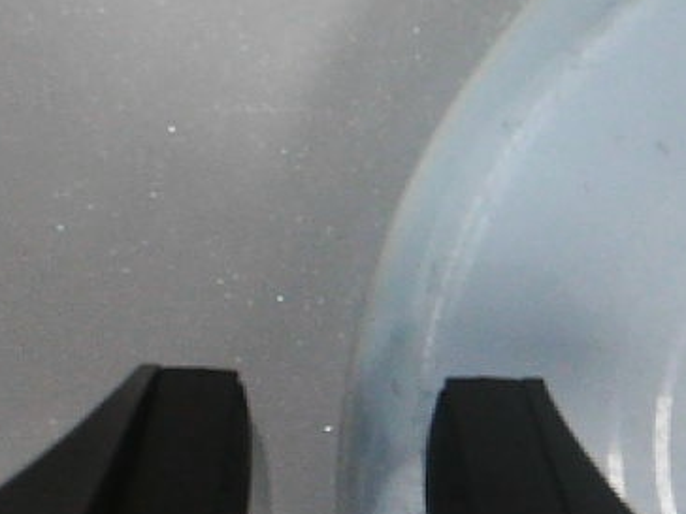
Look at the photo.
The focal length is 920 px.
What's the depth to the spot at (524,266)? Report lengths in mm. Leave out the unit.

131

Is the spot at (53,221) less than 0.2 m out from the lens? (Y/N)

Y

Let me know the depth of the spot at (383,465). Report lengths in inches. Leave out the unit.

5.3

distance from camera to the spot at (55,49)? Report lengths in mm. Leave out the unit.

130

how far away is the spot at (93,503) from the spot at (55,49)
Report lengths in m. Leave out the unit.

0.071

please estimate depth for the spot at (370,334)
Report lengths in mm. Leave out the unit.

132

